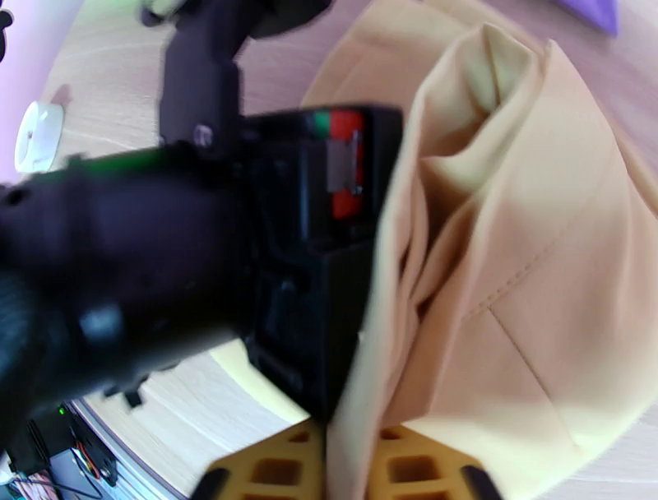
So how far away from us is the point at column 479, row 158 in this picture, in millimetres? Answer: Close to 136 mm.
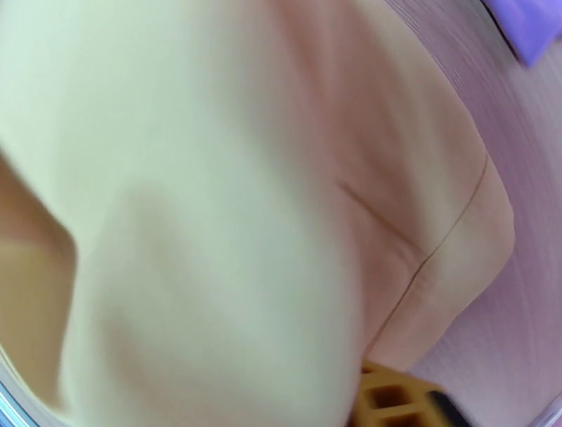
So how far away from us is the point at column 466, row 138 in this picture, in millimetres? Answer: Close to 106 mm.
